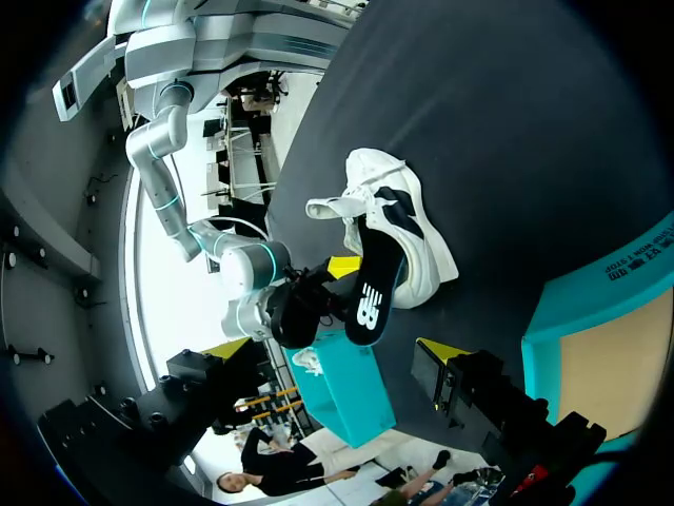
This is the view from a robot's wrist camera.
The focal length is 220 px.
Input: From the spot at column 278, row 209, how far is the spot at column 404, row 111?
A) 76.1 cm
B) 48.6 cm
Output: A)
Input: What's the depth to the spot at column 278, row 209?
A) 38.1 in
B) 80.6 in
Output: A)
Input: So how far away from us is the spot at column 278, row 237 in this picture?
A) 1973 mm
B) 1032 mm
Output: B)
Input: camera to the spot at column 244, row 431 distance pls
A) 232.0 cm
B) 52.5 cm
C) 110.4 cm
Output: A)
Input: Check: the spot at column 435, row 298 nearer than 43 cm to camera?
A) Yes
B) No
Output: A)
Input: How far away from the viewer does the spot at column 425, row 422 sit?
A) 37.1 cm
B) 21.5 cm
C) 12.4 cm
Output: A)
